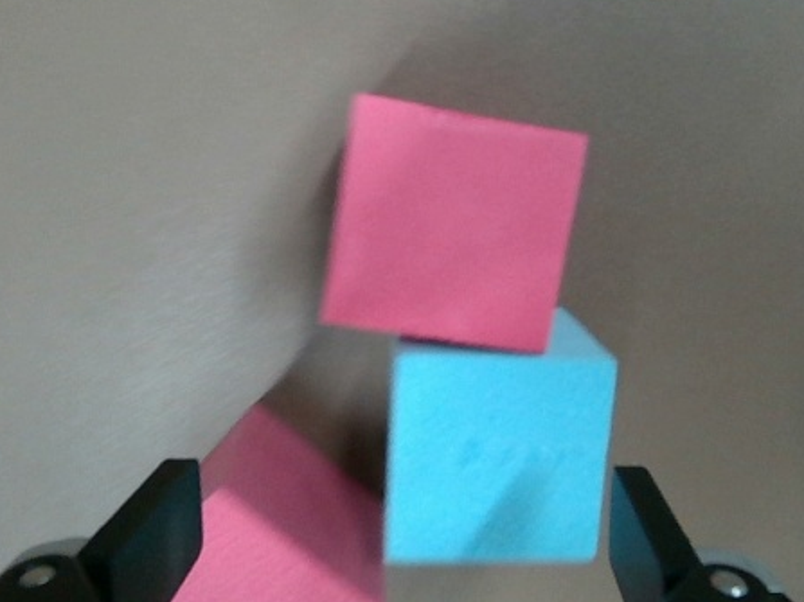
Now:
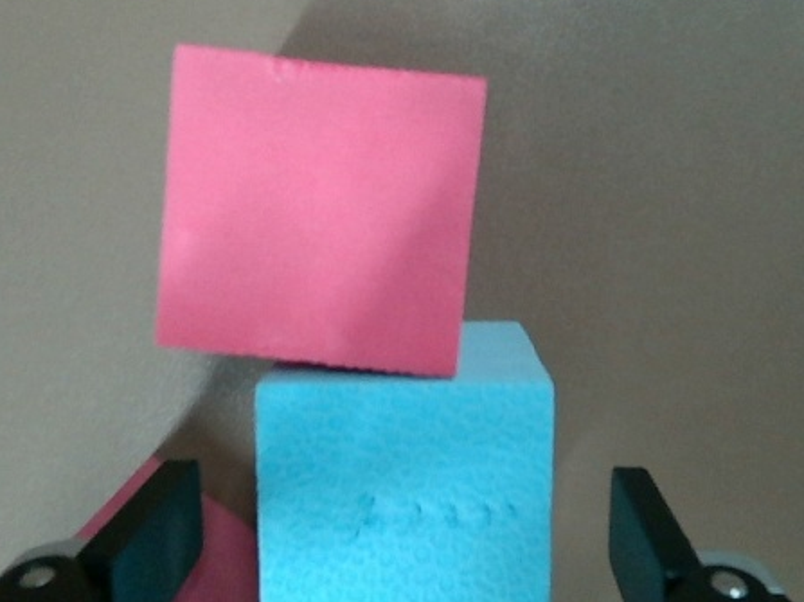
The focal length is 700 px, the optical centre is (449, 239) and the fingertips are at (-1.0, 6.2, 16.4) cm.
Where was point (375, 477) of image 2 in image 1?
[480, 425]
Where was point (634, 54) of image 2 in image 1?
[667, 101]
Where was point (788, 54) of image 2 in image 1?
[787, 108]
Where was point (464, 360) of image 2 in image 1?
[551, 342]
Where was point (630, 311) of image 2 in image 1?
[649, 304]
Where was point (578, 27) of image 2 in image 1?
[624, 76]
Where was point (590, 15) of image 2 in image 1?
[634, 66]
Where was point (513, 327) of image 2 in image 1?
[565, 314]
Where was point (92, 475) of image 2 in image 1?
[200, 418]
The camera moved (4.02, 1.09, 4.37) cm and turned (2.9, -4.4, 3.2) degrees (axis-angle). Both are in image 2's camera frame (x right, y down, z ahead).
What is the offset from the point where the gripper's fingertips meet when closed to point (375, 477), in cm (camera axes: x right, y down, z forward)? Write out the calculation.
Match in image 1: (480, 425)
Lens distortion: small
With the camera's turn undone = (480, 425) rotated by (-2.9, 4.4, -3.2) degrees = (547, 461)
Disparity in x = 547 - 375 = 172 px
Pixels from centre = 547 - 449 = 98 px
Depth = (focal length × move right - pixels from centre × move ahead) / disparity = (700 × 4.02 - 98 × 4.37) / 172 = (2814 - 428.26) / 172 = 2385.74 / 172 = 13.9 cm
Right of the camera = (x - centre x) × depth / focal length = (375 - 449) × 13.9 / 700 = -1.5 cm
Down from the camera = (y - centre y) × depth / focal length = (477 - 239) × 13.9 / 700 = 4.7 cm
Offset = (right, down, depth) - fingertips = (-1.5, 4.7, 13.9) - (-1.0, 6.2, 16.4) = (-0.5, -1.5, -2.5) cm
Is that point where the fingertips would close? maybe
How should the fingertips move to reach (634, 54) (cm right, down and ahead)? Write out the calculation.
Match in image 1: (667, 101)
Lens distortion: small
With the camera's turn undone = (667, 101) rotated by (-2.9, 4.4, -3.2) degrees = (718, 121)
Disparity in x = 718 - 634 = 84 px
Pixels from centre = 718 - 449 = 269 px
Depth = (focal length × move right - pixels from centre × move ahead) / disparity = (700 × 4.02 - 269 × 4.37) / 84 = (2814 - 1175.53) / 84 = 1638.47 / 84 = 19.5 cm
Right of the camera = (x - centre x) × depth / focal length = (634 - 449) × 19.5 / 700 = 5.2 cm
Down from the camera = (y - centre y) × depth / focal length = (54 - 239) × 19.5 / 700 = -5.2 cm
Offset = (right, down, depth) - fingertips = (5.2, -5.2, 19.5) - (-1.0, 6.2, 16.4) = (6.2, -11.4, 3.1) cm
Is that point where the fingertips would close? no
